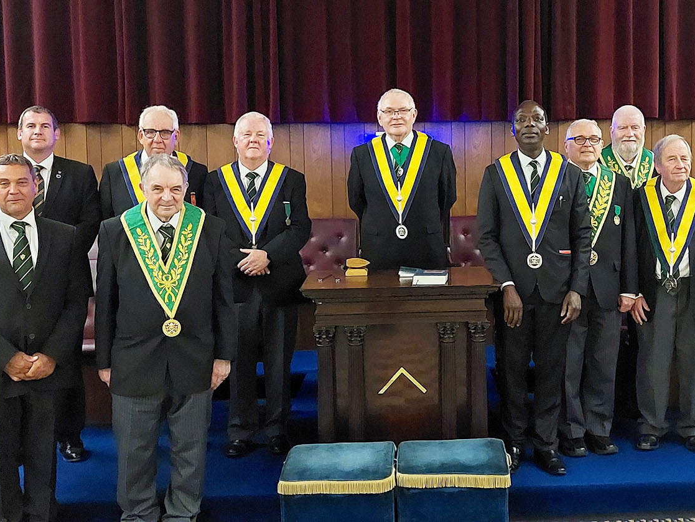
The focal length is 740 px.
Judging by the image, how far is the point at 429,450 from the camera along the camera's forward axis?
2656 millimetres

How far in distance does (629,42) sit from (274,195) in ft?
9.24

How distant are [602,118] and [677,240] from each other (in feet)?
6.36

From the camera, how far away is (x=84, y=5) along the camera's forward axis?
4.87 m

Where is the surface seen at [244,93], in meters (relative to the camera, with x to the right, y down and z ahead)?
(-0.65, -1.06, 4.82)

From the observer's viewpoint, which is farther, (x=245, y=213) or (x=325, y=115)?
(x=325, y=115)

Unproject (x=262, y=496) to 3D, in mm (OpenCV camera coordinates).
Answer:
(-323, 910, 2916)

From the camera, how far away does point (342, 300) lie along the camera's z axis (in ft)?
9.22

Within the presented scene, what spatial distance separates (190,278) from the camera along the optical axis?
8.70 feet

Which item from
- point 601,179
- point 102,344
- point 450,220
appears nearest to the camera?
point 102,344

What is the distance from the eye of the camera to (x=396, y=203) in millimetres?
3438

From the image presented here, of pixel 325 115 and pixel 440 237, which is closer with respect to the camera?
pixel 440 237

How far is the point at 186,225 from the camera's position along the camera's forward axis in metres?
2.67

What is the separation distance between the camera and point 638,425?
3289 millimetres

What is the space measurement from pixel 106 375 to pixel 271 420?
0.88 m

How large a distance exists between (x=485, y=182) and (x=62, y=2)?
328 cm

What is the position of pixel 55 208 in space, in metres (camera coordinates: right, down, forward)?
(-1.26, -0.23, 3.37)

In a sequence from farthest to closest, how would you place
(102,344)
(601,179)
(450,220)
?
1. (450,220)
2. (601,179)
3. (102,344)

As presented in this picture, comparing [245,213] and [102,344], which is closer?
[102,344]

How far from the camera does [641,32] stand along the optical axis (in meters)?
4.77

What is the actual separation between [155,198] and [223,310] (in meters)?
0.46

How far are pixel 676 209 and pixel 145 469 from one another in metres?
2.39

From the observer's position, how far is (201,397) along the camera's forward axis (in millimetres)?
2724
